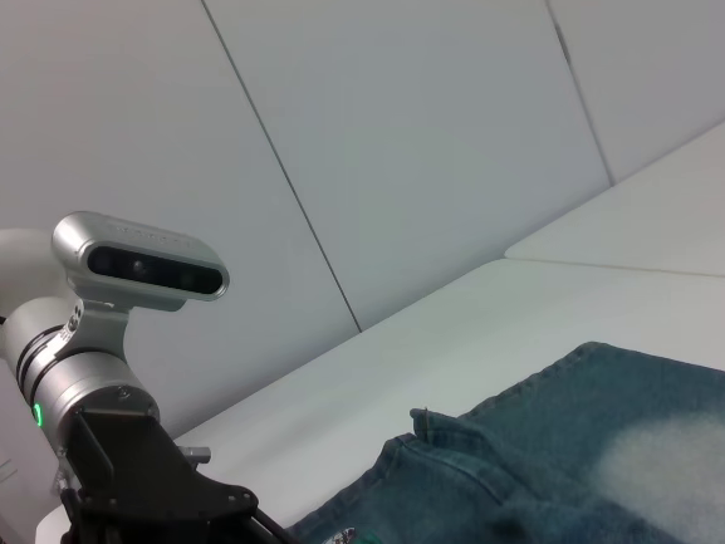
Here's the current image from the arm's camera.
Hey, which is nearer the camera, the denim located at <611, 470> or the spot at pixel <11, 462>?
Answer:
the denim located at <611, 470>
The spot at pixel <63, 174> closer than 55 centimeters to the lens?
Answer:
no
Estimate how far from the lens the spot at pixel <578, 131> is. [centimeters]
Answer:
97.7 centimeters
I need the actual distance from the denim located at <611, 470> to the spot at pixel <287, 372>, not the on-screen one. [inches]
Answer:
19.9 inches
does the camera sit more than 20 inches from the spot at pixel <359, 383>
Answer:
yes
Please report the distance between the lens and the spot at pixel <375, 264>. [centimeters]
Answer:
91.1 centimeters
